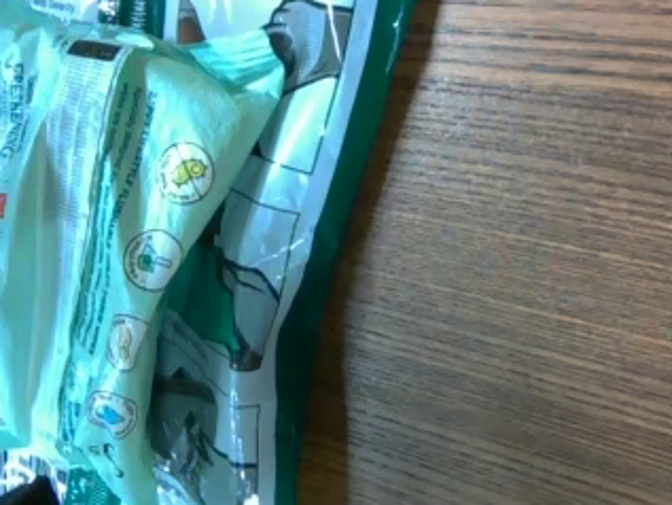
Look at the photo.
the spot at (329,221) camera depth - 15 cm
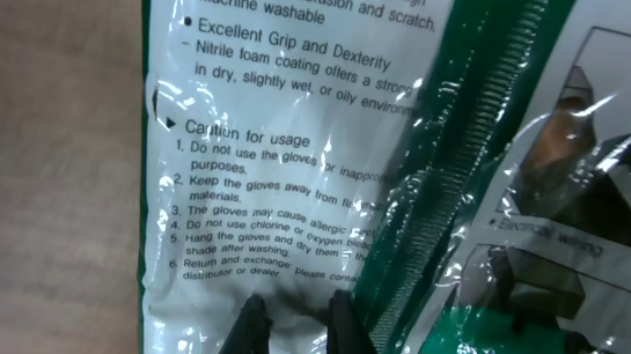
the spot at (630,255) camera depth - 9 cm
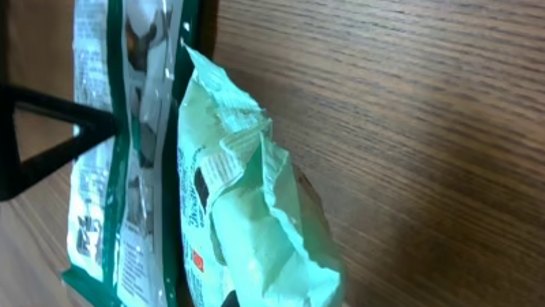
the spot at (319,142) camera depth - 18 cm
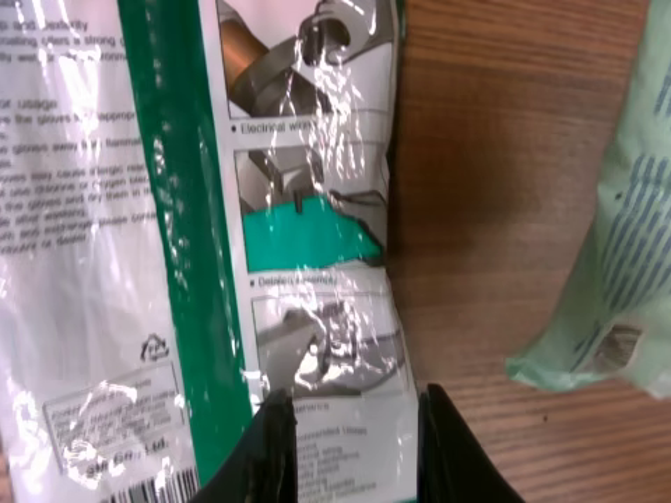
the spot at (362,194) camera depth - 14 cm
